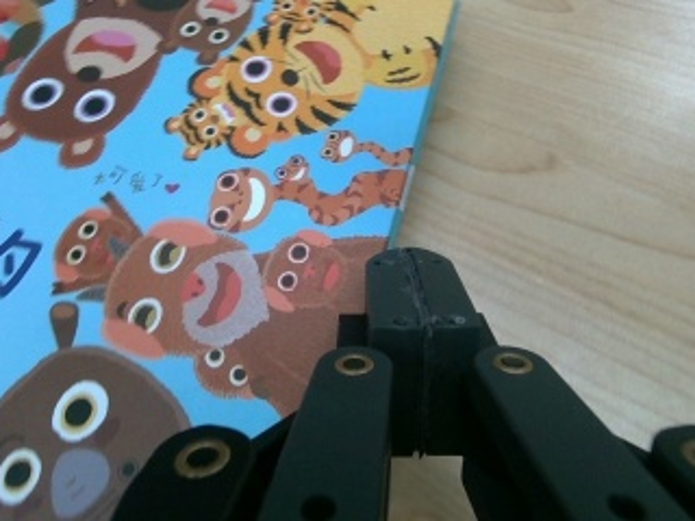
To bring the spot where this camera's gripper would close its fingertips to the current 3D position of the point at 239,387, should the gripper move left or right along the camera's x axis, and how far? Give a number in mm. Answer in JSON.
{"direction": "left", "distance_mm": 35}

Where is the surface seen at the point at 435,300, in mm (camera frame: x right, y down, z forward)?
(15, 7, 80)

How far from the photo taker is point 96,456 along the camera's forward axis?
0.096 meters

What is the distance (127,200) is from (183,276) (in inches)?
1.27

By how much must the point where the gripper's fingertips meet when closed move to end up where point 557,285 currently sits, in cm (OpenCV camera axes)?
(4.0, 0.0, 0.6)

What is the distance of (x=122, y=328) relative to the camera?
112mm

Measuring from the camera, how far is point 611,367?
0.356ft

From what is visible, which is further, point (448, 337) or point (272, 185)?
point (272, 185)

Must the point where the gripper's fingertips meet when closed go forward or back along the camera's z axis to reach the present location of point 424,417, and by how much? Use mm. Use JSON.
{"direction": "back", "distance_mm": 36}

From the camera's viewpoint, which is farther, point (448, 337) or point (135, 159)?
point (135, 159)

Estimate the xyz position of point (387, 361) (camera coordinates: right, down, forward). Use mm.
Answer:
(6, 15, 69)

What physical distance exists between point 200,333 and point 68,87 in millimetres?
106

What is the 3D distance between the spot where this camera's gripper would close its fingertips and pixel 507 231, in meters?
0.036

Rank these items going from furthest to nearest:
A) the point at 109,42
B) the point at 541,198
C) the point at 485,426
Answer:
the point at 109,42, the point at 541,198, the point at 485,426

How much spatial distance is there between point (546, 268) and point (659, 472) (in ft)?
0.239

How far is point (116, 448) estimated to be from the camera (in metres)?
0.094

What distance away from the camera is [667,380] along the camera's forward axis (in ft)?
0.347

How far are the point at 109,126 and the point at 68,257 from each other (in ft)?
0.173

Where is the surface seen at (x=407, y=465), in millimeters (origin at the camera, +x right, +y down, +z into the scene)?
(14, 47, 107)

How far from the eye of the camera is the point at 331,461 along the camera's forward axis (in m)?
0.051

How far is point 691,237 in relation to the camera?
0.386 ft

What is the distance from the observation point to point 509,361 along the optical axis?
0.070 metres

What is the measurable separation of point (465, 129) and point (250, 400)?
0.098 m

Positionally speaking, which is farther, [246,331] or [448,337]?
[246,331]

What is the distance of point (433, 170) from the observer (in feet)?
0.448

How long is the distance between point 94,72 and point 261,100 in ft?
0.216

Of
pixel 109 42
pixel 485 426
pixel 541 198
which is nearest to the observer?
pixel 485 426
